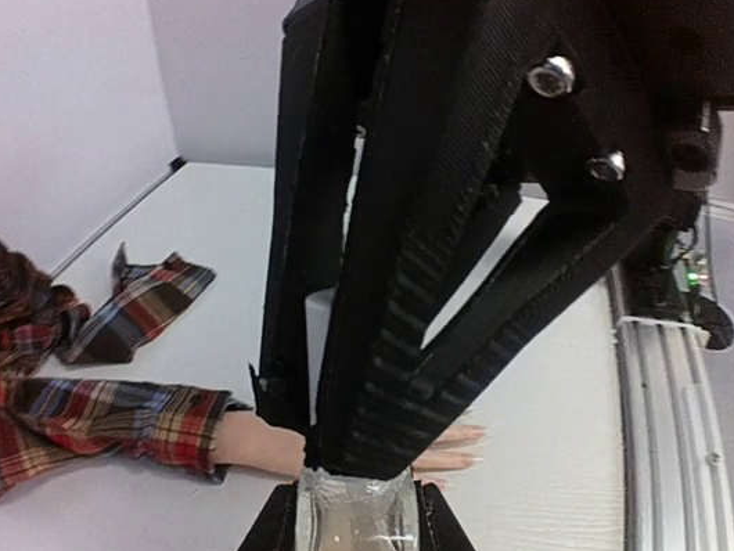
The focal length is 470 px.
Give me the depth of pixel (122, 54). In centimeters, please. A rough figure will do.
65

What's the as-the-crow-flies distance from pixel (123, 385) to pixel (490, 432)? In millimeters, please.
317

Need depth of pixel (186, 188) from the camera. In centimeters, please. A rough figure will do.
74

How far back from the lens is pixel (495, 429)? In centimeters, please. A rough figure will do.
38

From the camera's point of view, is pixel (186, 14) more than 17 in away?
yes

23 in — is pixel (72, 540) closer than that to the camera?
yes

